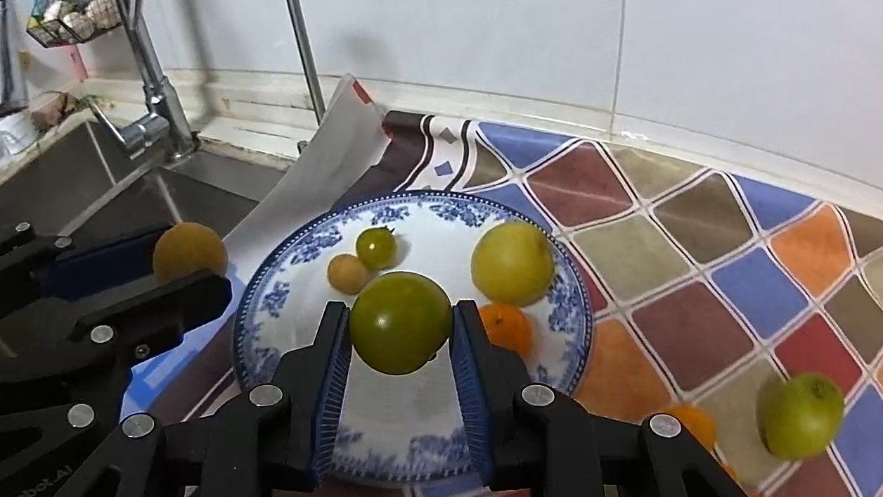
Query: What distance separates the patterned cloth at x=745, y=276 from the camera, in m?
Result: Approx. 0.237 m
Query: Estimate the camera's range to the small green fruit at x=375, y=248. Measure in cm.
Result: Approx. 28.7 cm
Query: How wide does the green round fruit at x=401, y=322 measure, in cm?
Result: Approx. 2.7 cm
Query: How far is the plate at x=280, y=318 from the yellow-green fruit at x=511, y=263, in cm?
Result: Approx. 14.8 cm
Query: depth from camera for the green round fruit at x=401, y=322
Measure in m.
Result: Approx. 0.108 m
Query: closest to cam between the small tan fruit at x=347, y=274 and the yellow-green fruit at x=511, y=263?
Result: The yellow-green fruit
